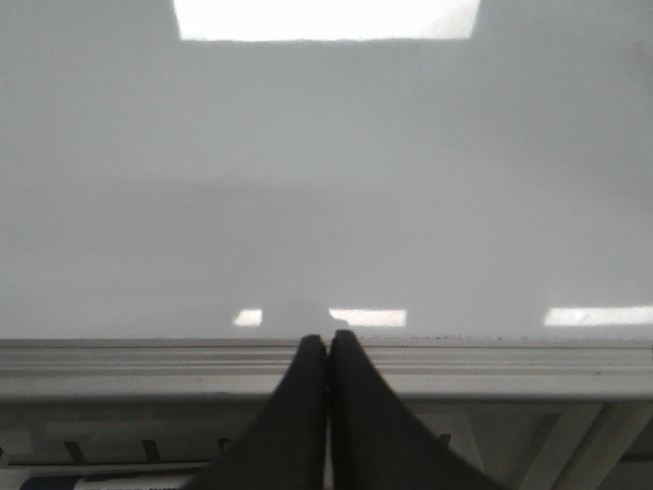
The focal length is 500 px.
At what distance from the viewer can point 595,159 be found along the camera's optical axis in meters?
0.20

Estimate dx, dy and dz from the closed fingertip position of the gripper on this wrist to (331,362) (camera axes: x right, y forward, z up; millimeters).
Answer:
(-1, -19, 7)

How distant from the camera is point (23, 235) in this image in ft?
0.58

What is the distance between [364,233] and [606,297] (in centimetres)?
9.6

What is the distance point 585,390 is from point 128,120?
18.9 centimetres

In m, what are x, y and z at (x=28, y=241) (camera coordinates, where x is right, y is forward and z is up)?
(-0.107, 0.178, -0.002)

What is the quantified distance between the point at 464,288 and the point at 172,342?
0.352 feet

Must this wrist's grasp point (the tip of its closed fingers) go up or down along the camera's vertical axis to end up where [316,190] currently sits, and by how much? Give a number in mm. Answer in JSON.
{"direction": "up", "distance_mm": 49}

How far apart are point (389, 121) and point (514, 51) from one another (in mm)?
59

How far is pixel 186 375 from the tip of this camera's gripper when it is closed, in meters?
0.07

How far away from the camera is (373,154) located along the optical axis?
0.638 feet

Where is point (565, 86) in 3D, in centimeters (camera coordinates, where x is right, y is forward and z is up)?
(9.5, 20.3, 6.0)

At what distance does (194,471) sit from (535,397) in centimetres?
20.0

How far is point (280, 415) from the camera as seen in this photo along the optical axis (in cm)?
7.9

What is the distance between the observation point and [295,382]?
90mm

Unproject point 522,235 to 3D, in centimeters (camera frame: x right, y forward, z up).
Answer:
(7.5, 19.5, 0.0)

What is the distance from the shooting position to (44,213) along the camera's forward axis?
18.0cm

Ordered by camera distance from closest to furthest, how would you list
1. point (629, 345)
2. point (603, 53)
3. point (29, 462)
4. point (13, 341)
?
point (13, 341)
point (629, 345)
point (603, 53)
point (29, 462)

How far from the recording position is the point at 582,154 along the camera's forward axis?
20.1 cm

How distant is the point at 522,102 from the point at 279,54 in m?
0.10

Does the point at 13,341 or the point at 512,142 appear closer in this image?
the point at 13,341

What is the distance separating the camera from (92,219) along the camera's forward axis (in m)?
0.18

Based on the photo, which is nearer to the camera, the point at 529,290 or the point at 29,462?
the point at 529,290

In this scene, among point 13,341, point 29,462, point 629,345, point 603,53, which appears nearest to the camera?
point 13,341

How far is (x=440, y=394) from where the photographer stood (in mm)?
166

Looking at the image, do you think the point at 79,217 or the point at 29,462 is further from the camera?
the point at 29,462

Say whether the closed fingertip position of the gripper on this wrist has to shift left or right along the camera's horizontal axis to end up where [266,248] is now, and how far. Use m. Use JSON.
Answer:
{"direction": "left", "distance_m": 0.025}
